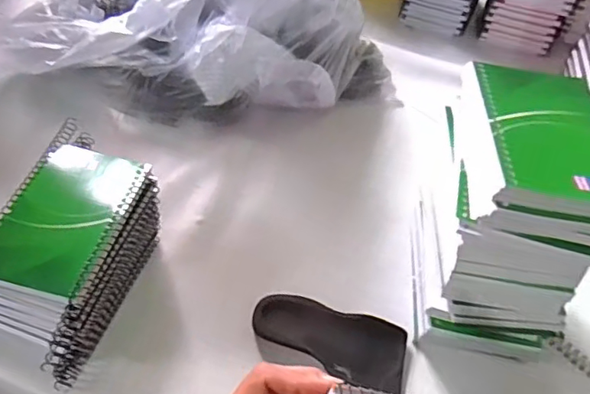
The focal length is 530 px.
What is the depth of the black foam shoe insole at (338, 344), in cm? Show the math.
Edges: (251, 320), (406, 363)
Actual span ~ 12.8 cm
Apparent span = sqrt((406 - 251)**2 + (363 - 320)**2) = 161 px
Distance = focal length * actual span / apparent span = 530 * 12.8 / 161 = 42.1 cm
